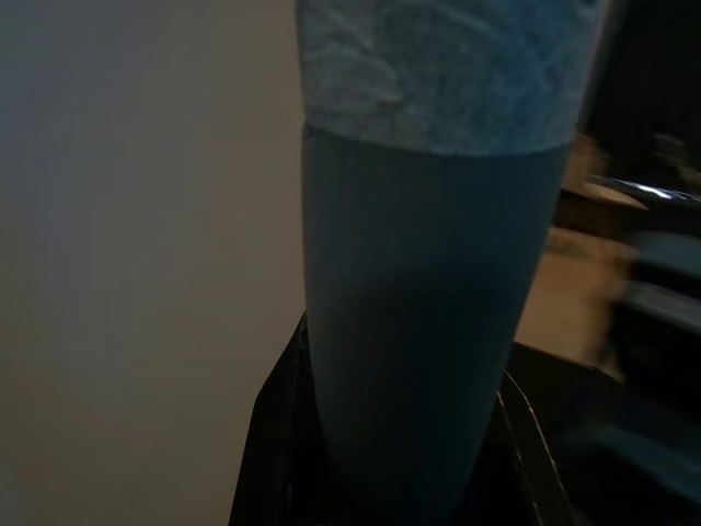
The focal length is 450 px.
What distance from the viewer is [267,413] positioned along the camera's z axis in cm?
6.7

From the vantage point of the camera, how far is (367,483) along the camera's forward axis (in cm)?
6.4

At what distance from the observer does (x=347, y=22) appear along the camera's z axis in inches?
1.90

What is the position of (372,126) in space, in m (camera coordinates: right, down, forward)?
(0.002, -0.015, 0.050)

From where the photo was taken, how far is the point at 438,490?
0.212ft

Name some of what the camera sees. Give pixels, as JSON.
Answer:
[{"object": "grey broom handle", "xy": [433, 275]}]

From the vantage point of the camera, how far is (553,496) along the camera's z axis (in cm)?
6.0

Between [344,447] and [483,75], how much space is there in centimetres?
5.2

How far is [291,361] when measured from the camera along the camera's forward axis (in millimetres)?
74

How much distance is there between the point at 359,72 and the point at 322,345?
3.6 centimetres

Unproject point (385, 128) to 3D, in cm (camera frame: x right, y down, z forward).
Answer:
(0.3, -1.5, 4.9)

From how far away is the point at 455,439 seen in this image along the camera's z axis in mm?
62

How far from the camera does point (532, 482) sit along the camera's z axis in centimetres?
6.0
